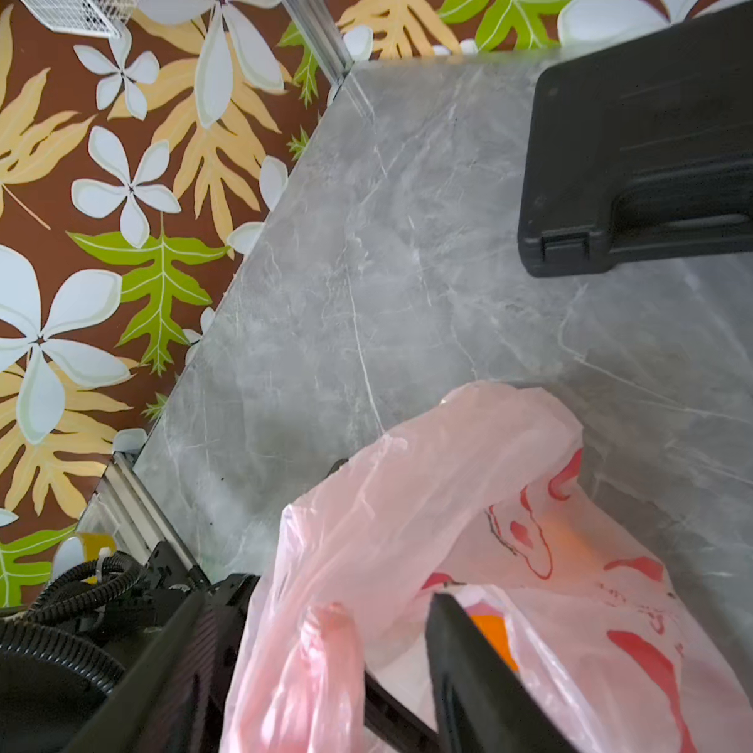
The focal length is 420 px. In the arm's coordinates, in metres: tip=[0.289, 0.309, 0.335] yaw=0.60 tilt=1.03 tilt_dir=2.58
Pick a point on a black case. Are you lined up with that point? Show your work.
Black case: pixel (726, 134)
Where the gripper would land if lowered straight down: (539, 601)
Gap right in the picture ~ 0.192 m
Gap up in the picture ~ 0.286 m
Picture right, in the arm's axes = (cos(yaw), sin(yaw)) = (cos(0.60), sin(0.60)) = (0.825, 0.565)
Picture up, in the arm's axes = (-sin(yaw), cos(yaw)) = (-0.565, 0.825)
Move = gap right * picture right + gap up * picture up = 0.192 * (0.825, 0.565) + 0.286 * (-0.565, 0.825) = (-0.003, 0.344) m
New position = tip + move = (0.289, 0.309) + (-0.003, 0.344) = (0.286, 0.653) m
Distance to move = sqrt((-0.003)**2 + 0.344**2) = 0.344 m
Lined up (within 0.02 m)? 0.344 >= 0.02, so no
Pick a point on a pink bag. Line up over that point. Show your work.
Pink bag: pixel (459, 508)
Where the gripper would land if lowered straight down: (539, 601)
Gap right in the picture ~ 0.008 m, ignoring height (the point only appears left of the landing spot because of the viewpoint)
Gap up in the picture ~ 0.035 m
Picture right, in the arm's axes = (cos(yaw), sin(yaw)) = (cos(0.60), sin(0.60)) = (0.825, 0.565)
Picture up, in the arm's axes = (-sin(yaw), cos(yaw)) = (-0.565, 0.825)
Move = gap right * picture right + gap up * picture up = 0.008 * (0.825, 0.565) + 0.035 * (-0.565, 0.825) = (-0.013, 0.033) m
New position = tip + move = (0.289, 0.309) + (-0.013, 0.033) = (0.276, 0.342) m
Distance to move = sqrt((-0.013)**2 + 0.033**2) = 0.035 m
Lined up before moving (within 0.02 m)? 0.035 >= 0.02, so no
